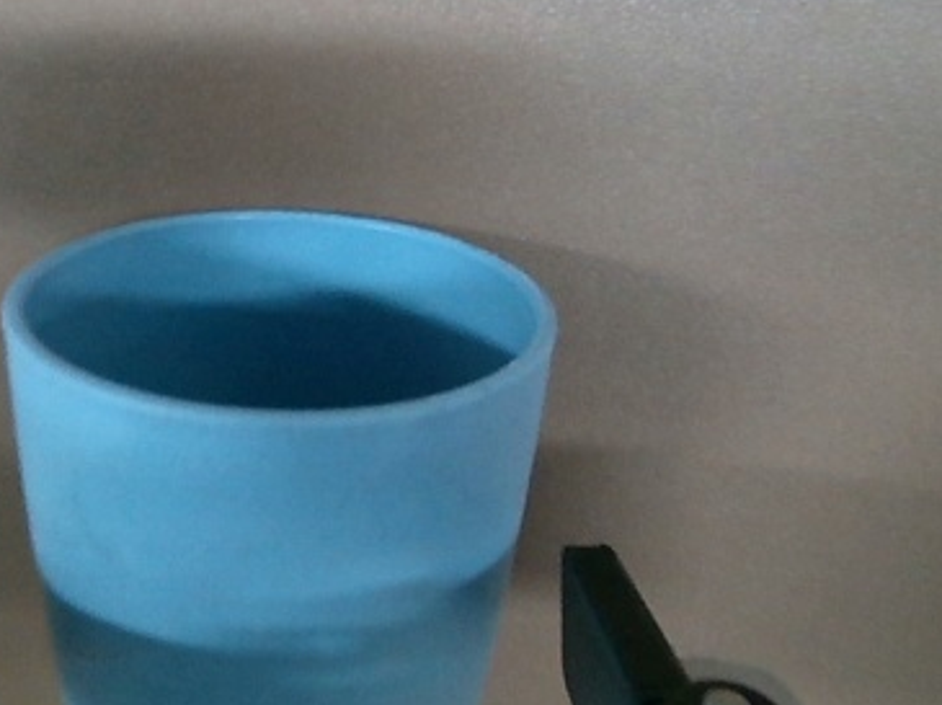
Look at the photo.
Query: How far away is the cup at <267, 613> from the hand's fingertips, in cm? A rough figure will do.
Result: approx. 5 centimetres
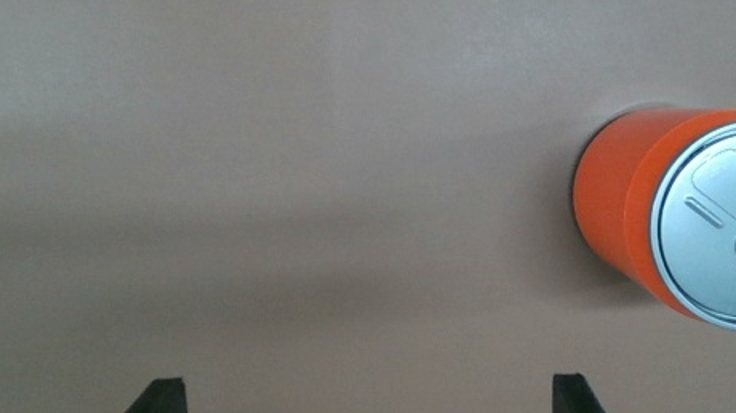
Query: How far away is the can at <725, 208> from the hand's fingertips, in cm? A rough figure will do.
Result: approx. 40 centimetres
